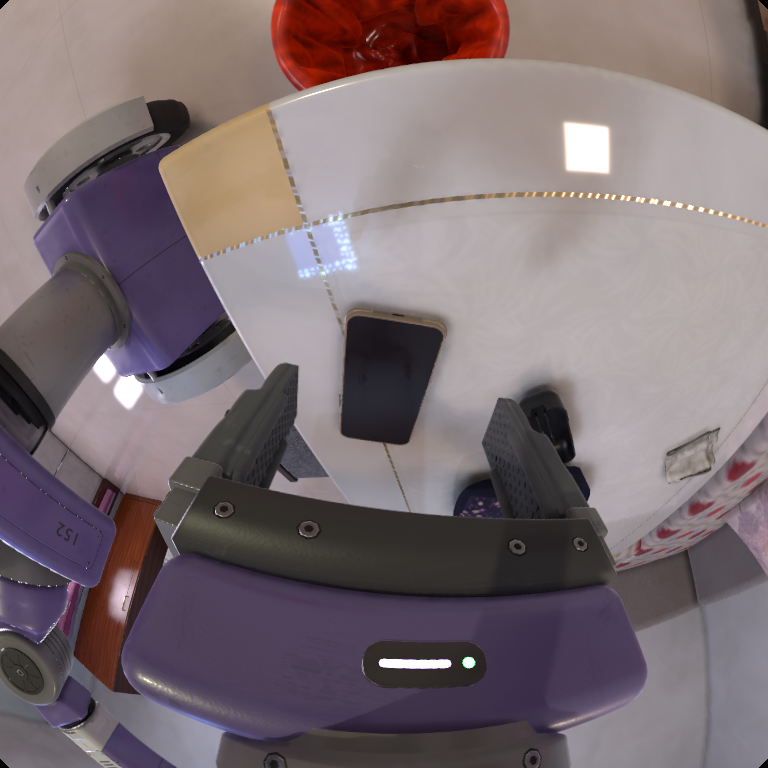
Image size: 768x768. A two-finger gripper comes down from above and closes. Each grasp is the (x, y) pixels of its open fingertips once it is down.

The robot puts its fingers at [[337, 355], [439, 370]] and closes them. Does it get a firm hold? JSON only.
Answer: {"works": true}

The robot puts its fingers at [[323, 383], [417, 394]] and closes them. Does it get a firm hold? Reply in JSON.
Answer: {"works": false, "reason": "finger_hits_object"}

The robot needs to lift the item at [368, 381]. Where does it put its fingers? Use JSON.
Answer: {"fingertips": [[336, 378], [431, 392]]}

